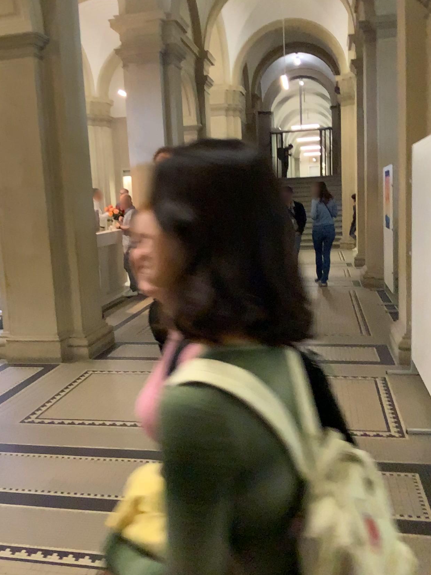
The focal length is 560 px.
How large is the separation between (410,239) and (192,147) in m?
4.19

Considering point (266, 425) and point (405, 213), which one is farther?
point (405, 213)

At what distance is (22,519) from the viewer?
2849 millimetres

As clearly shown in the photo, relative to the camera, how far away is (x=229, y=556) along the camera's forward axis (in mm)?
730

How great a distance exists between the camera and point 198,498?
0.72 metres

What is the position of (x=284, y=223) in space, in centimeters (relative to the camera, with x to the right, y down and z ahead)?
(9, -9, 76)

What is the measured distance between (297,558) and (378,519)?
0.42 feet

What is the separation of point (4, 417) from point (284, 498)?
386cm

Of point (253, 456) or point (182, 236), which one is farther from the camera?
point (182, 236)

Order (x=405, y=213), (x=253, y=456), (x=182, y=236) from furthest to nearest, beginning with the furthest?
(x=405, y=213)
(x=182, y=236)
(x=253, y=456)

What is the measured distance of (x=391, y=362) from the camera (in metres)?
5.05

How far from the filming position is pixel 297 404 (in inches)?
29.1

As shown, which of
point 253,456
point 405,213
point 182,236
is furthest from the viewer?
point 405,213

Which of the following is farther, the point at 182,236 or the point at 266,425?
the point at 182,236

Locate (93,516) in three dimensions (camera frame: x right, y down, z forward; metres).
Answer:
(-0.61, 1.14, 2.81)

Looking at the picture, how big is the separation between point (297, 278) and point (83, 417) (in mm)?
3639

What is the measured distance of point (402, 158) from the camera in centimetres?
469

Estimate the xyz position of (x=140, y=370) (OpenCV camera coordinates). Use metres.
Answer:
(-0.67, 0.74, 4.99)

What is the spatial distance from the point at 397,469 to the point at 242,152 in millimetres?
2954

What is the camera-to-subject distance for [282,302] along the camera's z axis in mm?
774

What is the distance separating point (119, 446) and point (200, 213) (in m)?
3.16

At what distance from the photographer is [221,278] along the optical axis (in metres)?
0.75

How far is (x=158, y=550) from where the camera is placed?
84 cm
